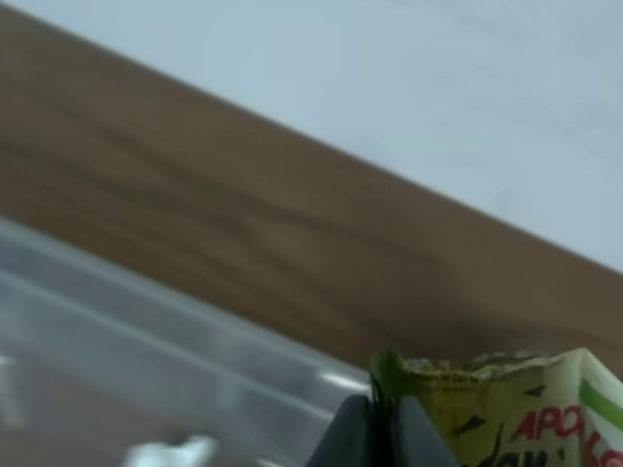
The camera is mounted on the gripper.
(1) depth of the surface at x=459, y=52
Answer in a sentence.
Solution: The surface at x=459, y=52 is at a depth of 0.34 meters.
(2) The surface at x=237, y=44 or the surface at x=9, y=383, which one's closer? Answer in a sentence.
Solution: The nearer to the camera, of the surface at x=9, y=383 and the surface at x=237, y=44, is the surface at x=9, y=383.
(3) In terms of depth, which comes first from the camera: the surface at x=475, y=111 or the surface at x=108, y=25? Answer in a sentence.
Solution: In this photo, of the surface at x=475, y=111 and the surface at x=108, y=25, the one closer to the camera is the surface at x=475, y=111.
(4) Can you estimate how far the surface at x=9, y=383 is from the surface at x=475, y=111? Answer in a sentence.
Solution: The estimated distance from the surface at x=9, y=383 to the surface at x=475, y=111 is 0.30 meters.
(5) Which one is more in the foreground, the surface at x=426, y=466 or the surface at x=566, y=312? Answer in a sentence.
Solution: In this photo, of the surface at x=426, y=466 and the surface at x=566, y=312, the one closer to the camera is the surface at x=426, y=466.
(6) Quick check: how far is the surface at x=459, y=52 from the surface at x=566, y=312? Answer in a sentence.
Solution: The vector from the surface at x=459, y=52 to the surface at x=566, y=312 has a length of 0.18 meters.
(7) Work out how far the surface at x=426, y=466 is from the surface at x=108, y=25. Answer in a sentence.
Solution: As the crow flies, the surface at x=426, y=466 to the surface at x=108, y=25 is 0.48 meters.
